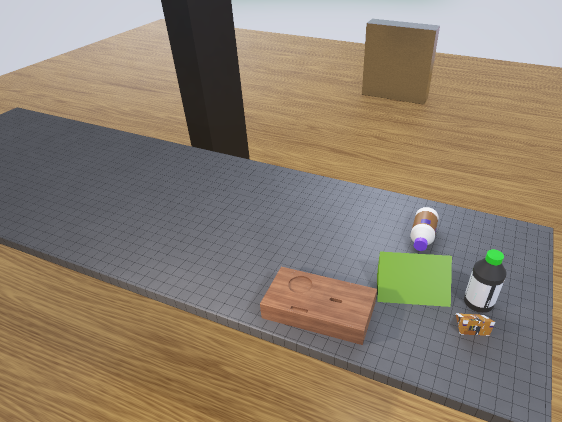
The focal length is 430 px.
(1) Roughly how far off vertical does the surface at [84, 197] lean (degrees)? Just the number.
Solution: 90
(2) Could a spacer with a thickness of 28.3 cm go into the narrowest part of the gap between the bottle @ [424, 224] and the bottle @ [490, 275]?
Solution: nope
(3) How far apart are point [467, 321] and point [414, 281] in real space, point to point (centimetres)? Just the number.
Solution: 13.6
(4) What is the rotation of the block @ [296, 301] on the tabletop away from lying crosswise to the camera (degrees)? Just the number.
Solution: 22
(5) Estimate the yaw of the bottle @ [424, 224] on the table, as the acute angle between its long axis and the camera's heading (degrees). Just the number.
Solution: 25
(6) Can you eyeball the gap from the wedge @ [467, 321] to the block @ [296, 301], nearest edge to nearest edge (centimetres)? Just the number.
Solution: 16.0
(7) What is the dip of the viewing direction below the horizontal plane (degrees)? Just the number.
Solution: 36
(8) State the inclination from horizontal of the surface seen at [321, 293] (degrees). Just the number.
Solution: 0
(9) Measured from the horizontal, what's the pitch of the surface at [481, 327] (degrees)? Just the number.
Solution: 90
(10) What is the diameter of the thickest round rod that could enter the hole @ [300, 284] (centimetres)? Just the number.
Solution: 4.9
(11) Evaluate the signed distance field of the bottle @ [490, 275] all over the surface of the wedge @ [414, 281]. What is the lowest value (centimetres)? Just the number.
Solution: 3.0
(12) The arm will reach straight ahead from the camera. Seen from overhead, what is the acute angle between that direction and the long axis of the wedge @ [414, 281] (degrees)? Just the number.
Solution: 79
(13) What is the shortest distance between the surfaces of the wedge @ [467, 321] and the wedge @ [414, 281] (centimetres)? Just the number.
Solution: 1.8
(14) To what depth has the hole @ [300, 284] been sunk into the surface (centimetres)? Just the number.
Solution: 0.4
